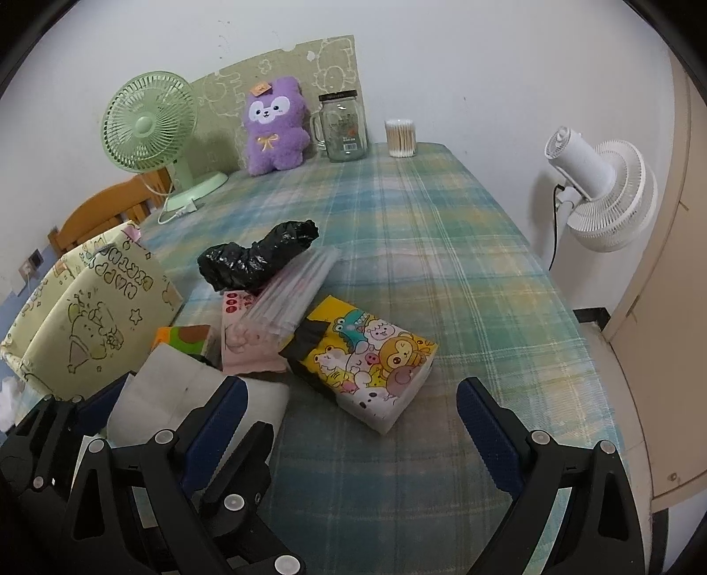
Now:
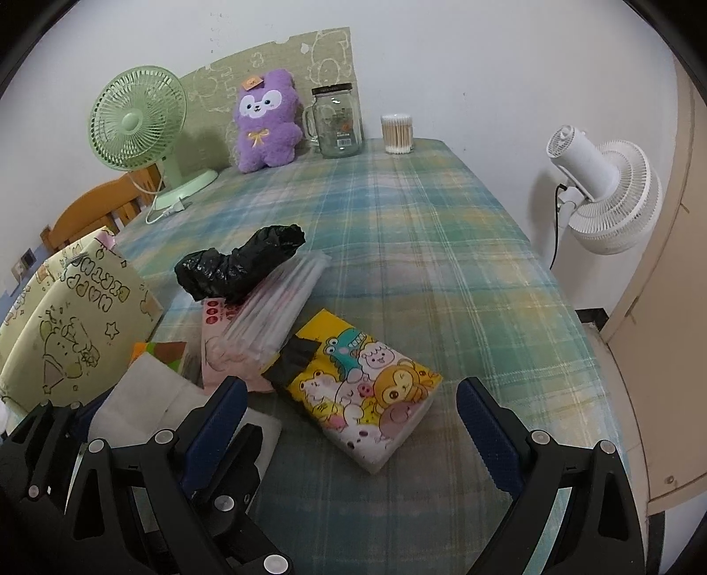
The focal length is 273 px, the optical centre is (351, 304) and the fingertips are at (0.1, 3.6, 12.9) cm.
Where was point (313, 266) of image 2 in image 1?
[325, 258]
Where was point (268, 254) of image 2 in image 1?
[286, 247]
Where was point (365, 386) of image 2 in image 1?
[371, 355]
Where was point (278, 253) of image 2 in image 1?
[295, 245]
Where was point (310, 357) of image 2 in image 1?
[321, 335]
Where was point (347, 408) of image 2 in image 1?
[357, 375]
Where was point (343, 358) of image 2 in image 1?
[351, 333]
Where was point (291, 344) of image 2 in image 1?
[303, 326]
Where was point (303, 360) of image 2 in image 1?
[315, 338]
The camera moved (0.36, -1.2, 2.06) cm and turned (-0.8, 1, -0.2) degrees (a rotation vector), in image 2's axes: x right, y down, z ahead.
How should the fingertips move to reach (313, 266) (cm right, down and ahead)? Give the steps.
Match in image 1: (325, 258)
Lens distortion: small
Corrected for the turn = (325, 258) rotated by (0.8, -1, 0.2) degrees = (320, 254)
Shift in y = 254 − 266 = -12 px
Pixels from centre = 254 − 304 = -50 px
Depth = (focal length × move down − pixels from centre × move ahead) / shift = (273 × (-1.2) − (-50) × 2.06) / (-12) = (-327.6 − (-103)) / (-12) = -224.6 / (-12) = 18.7 cm
Right of the camera = (x − centre x) × depth / focal length = (313 − 351) × 18.7 / 273 = -2.6 cm
Down from the camera = (y − centre y) × depth / focal length = (266 − 304) × 18.7 / 273 = -2.6 cm
From the fingertips = (right, down, depth) − fingertips = (-2.6, -2.6, 18.7) − (0.1, 3.6, 12.9) = (-2.7, -6.2, 5.8) cm
Between the fingers? no
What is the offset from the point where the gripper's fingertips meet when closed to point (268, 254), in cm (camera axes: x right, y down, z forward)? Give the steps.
Match in image 1: (286, 247)
Lens distortion: too large to triangulate
Depth by eye ≈ 17.1 cm
Right of the camera ≈ -5.4 cm
Down from the camera ≈ -3.2 cm
From the fingertips = (right, down, depth) − fingertips = (-5.4, -3.2, 17.1) − (0.1, 3.6, 12.9) = (-5.5, -6.8, 4.2) cm
Between the fingers? no
